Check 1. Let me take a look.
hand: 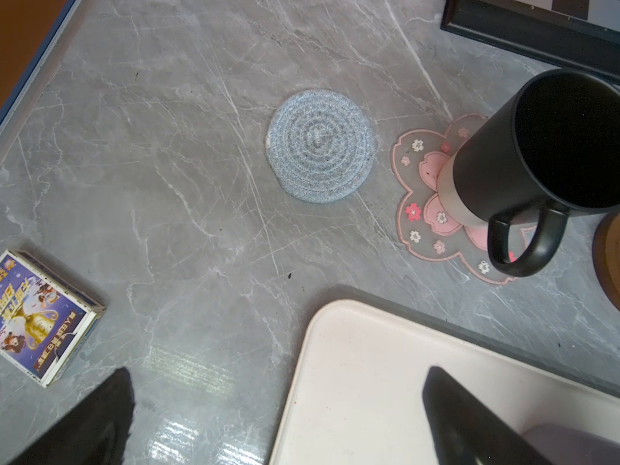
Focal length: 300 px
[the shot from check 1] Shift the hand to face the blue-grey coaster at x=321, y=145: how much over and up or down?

Shift 44 millimeters to the right and 16 millimeters up.

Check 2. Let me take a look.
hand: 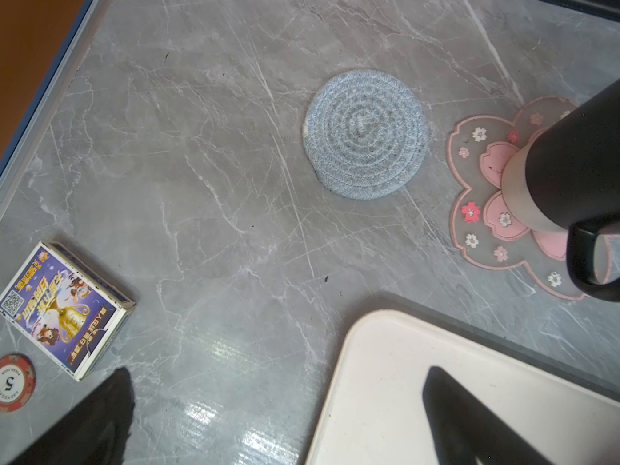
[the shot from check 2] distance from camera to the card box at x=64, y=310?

Approximately 229 millimeters.

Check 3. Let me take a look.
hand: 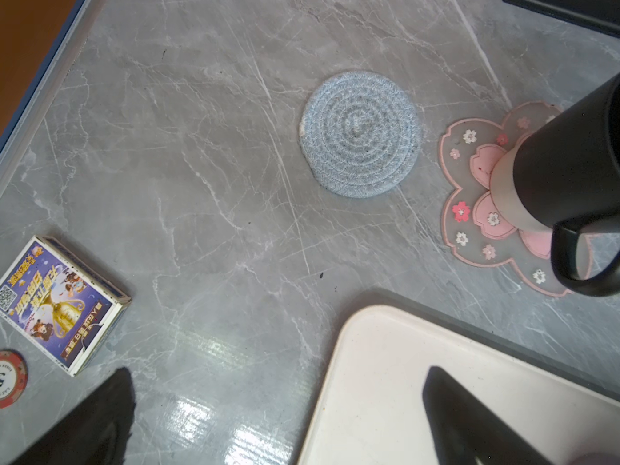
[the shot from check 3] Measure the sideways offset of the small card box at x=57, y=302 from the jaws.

Close to 167 millimeters to the left.

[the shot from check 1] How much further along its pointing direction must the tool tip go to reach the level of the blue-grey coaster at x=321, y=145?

Roughly 220 millimeters ahead of the tips.

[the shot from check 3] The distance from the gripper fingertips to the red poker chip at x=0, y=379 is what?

I'd put it at 270 millimeters.

